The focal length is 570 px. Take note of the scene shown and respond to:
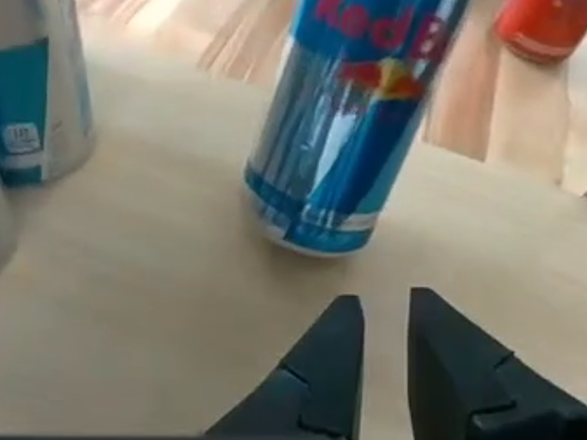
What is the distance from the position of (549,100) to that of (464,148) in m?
0.096

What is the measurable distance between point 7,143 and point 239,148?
0.089 m

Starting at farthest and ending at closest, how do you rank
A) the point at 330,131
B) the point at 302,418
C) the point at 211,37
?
the point at 211,37 > the point at 330,131 > the point at 302,418

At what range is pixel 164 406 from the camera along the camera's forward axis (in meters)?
0.177

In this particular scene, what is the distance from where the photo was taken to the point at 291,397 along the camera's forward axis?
66mm

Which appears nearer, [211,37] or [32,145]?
[32,145]

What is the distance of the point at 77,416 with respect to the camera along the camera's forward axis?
17.1 centimetres

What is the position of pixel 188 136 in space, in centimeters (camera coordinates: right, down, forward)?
(-4.4, -3.6, 24.5)

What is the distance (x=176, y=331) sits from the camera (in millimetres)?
192

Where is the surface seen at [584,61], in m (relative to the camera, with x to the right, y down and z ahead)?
(0.224, -0.122, 0.423)

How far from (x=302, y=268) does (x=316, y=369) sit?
0.142m

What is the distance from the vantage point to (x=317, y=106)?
0.576ft

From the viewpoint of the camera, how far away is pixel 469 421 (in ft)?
0.214

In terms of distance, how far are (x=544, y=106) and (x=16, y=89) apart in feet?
1.079

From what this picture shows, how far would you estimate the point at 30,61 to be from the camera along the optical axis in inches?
7.14

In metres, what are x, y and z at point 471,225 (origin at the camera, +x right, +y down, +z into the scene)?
(0.078, 0.002, 0.243)

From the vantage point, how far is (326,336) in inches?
3.30

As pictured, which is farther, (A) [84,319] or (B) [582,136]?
(B) [582,136]

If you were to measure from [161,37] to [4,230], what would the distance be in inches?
7.78

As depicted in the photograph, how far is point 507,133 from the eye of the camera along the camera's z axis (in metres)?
0.357

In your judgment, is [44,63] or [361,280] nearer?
[44,63]

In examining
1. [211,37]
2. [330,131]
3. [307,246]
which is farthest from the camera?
[211,37]

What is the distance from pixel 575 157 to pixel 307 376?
34.1 cm
